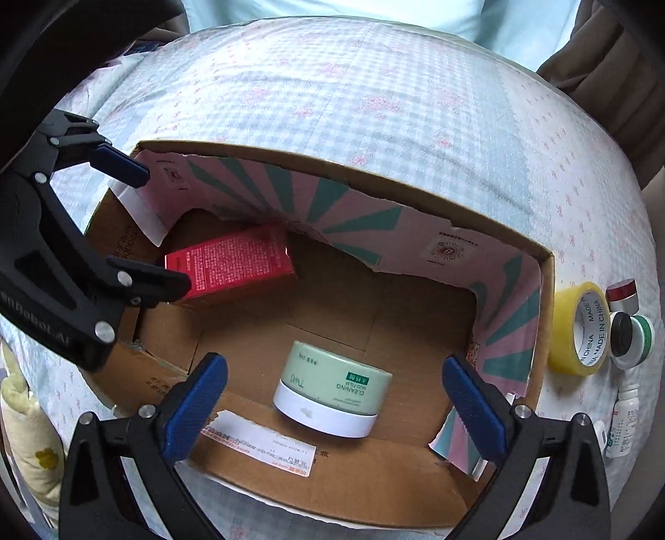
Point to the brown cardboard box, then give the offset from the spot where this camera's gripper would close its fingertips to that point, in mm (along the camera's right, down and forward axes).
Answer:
[544, 290], offset (119, -33, -22)

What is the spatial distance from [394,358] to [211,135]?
323mm

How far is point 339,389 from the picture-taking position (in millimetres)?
129

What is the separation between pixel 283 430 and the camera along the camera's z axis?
14.6 cm

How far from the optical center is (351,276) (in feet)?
0.673

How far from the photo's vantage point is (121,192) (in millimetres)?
142

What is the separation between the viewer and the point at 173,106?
0.281 metres

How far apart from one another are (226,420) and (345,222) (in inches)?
5.87

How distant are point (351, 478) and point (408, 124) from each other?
0.328 m

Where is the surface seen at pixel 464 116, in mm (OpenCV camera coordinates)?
(171, -218, 244)

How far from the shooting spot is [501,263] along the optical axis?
137mm

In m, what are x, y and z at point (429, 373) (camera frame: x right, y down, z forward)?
(0.078, 0.072, 0.186)

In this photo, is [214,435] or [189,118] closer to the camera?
[214,435]

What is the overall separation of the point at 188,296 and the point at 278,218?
92mm

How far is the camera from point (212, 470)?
0.088 meters

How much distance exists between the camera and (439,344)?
192 millimetres

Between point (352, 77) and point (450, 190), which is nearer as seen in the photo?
point (450, 190)

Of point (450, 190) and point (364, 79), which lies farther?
point (364, 79)
